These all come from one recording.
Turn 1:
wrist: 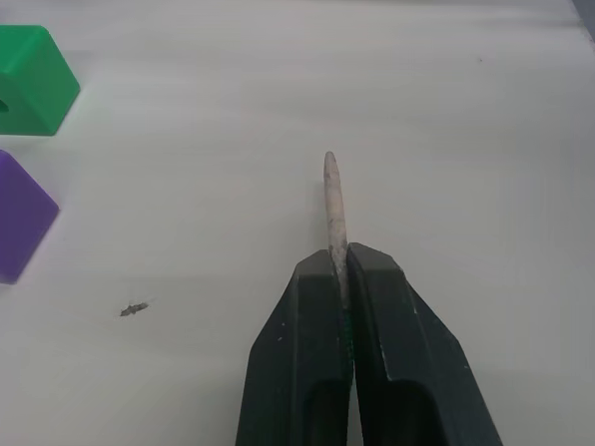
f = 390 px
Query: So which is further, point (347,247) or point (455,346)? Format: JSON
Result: {"result": "point (347,247)"}
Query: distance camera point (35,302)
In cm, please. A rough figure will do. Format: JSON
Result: {"result_cm": 11}
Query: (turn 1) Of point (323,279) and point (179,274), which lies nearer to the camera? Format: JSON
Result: {"result": "point (323,279)"}
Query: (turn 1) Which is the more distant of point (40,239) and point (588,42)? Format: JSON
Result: {"result": "point (588,42)"}
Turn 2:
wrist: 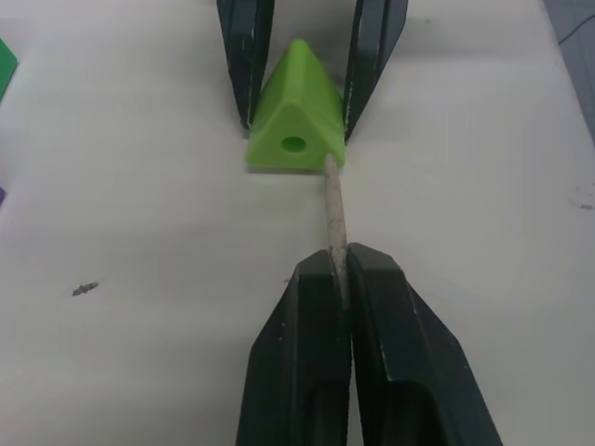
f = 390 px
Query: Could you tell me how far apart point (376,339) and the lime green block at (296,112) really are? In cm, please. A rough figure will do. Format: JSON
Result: {"result_cm": 7}
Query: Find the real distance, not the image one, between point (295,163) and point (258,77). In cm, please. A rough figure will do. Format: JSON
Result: {"result_cm": 3}
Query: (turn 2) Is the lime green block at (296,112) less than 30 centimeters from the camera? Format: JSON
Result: {"result": true}
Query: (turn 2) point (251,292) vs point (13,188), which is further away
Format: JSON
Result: {"result": "point (13,188)"}
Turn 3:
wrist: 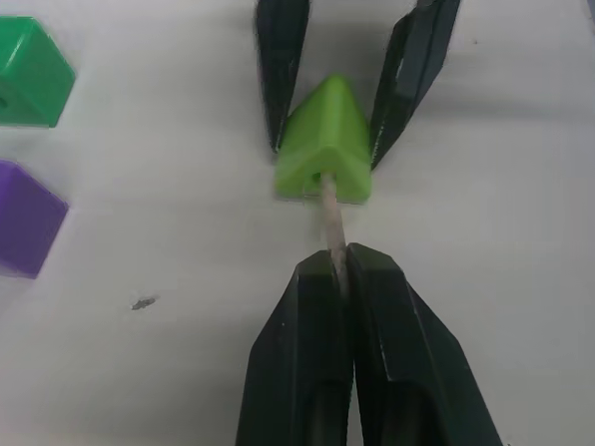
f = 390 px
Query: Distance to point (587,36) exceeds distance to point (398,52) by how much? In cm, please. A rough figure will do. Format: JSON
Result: {"result_cm": 5}
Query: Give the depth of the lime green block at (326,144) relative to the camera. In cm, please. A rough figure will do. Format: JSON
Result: {"result_cm": 11}
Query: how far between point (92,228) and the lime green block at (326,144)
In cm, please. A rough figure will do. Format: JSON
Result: {"result_cm": 9}
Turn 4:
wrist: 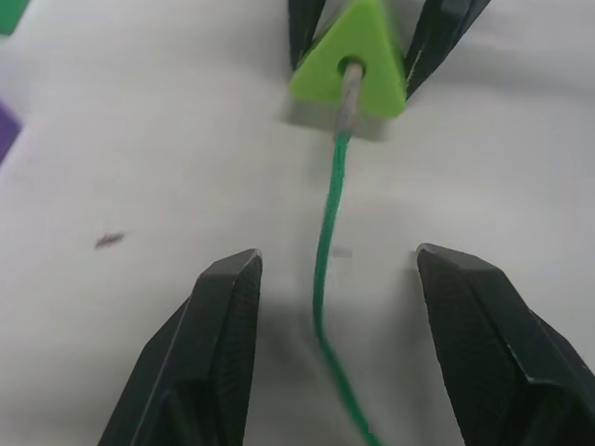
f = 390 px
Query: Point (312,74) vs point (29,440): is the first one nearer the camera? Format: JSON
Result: {"result": false}
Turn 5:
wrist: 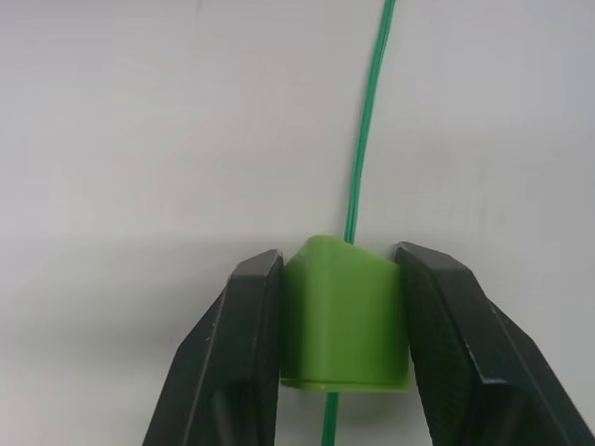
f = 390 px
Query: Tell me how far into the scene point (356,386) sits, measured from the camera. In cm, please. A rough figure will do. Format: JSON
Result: {"result_cm": 8}
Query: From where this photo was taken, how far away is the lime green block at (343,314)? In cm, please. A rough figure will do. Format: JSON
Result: {"result_cm": 8}
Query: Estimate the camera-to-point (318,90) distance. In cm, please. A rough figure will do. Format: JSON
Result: {"result_cm": 11}
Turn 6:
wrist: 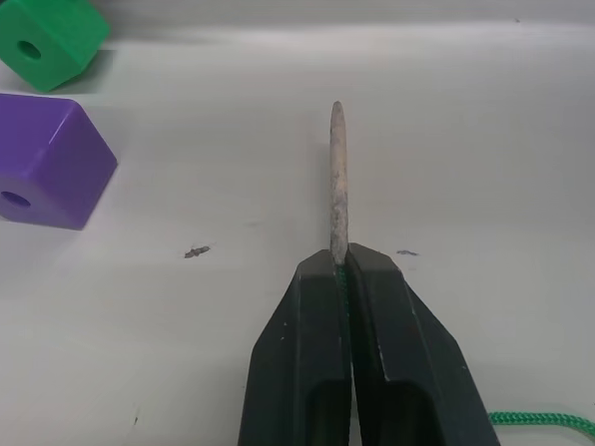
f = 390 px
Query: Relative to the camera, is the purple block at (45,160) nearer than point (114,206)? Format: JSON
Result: {"result": true}
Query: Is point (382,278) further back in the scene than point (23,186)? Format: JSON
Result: {"result": false}
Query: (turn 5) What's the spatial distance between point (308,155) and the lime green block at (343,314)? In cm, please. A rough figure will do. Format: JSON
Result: {"result_cm": 5}
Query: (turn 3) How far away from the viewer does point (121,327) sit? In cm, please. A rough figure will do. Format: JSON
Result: {"result_cm": 12}
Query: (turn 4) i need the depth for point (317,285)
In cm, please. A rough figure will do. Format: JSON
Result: {"result_cm": 10}
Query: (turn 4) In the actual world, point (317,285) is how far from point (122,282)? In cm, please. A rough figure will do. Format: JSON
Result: {"result_cm": 5}
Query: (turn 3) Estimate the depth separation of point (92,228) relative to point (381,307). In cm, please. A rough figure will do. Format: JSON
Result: {"result_cm": 7}
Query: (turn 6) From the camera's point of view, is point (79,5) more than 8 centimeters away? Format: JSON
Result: {"result": true}
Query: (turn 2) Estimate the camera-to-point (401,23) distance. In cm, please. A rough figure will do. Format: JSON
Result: {"result_cm": 12}
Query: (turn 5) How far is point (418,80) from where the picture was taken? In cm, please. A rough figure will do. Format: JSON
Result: {"result_cm": 11}
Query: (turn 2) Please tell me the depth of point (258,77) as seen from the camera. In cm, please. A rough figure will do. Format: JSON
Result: {"result_cm": 13}
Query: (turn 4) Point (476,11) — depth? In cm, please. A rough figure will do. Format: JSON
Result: {"result_cm": 10}
